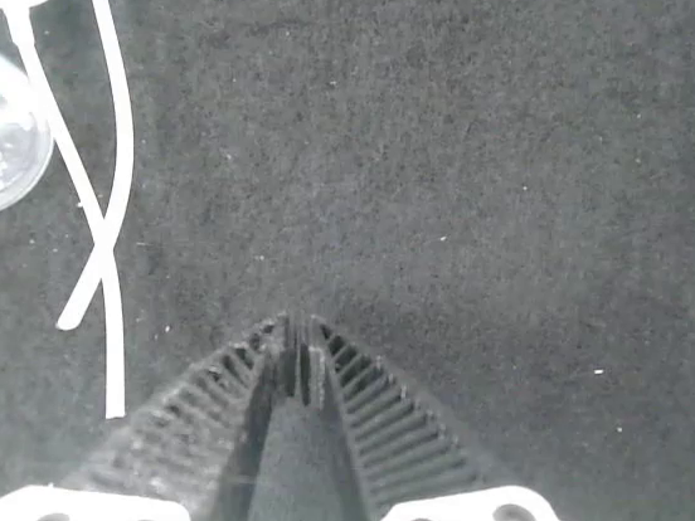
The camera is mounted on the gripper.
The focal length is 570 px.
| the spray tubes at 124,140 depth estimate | 6.8in |
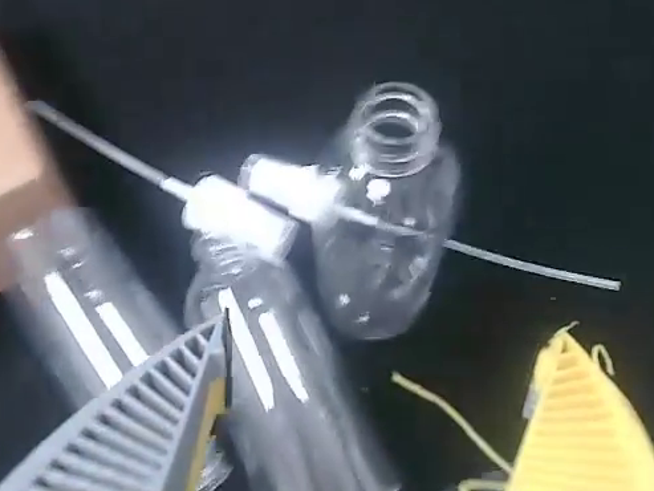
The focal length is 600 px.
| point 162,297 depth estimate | 10.3in |
